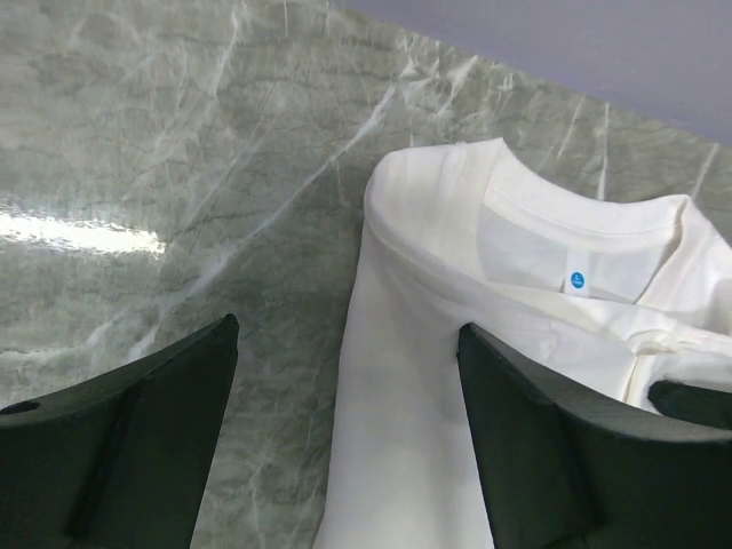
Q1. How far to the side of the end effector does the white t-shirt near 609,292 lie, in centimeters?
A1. 14.4 to the right

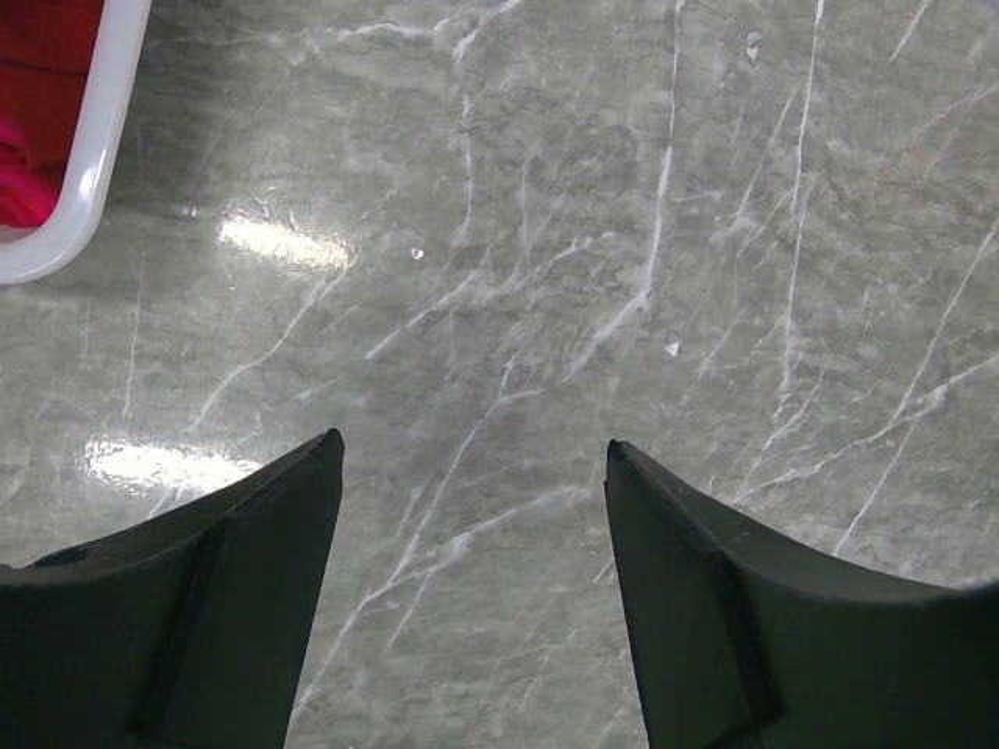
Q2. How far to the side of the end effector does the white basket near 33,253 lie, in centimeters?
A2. 16.1 to the left

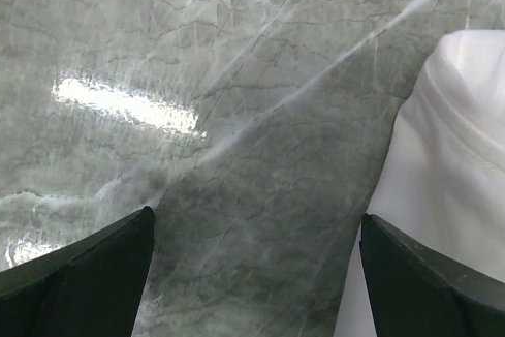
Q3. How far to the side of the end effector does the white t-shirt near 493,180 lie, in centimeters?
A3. 8.7 to the right

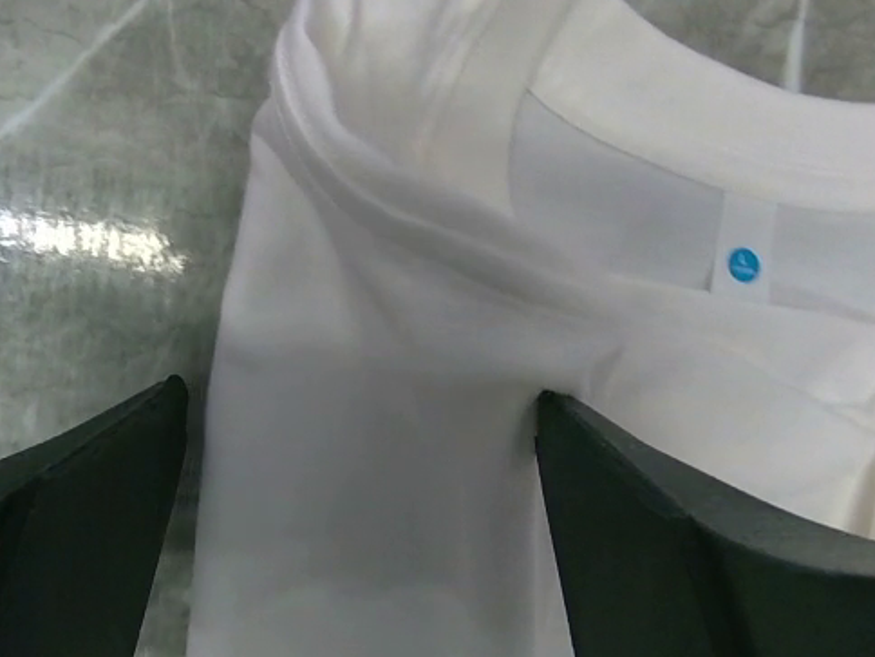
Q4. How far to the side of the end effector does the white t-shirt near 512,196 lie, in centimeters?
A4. 3.4 to the right

